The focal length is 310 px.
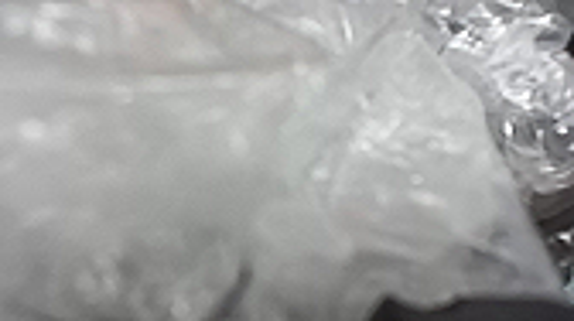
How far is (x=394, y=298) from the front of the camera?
0.100m

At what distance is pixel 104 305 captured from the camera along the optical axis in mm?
130

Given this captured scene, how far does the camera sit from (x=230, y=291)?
0.132 meters

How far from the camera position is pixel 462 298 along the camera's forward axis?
93mm

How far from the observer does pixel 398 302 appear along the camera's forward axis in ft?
0.319

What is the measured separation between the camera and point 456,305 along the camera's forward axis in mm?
91
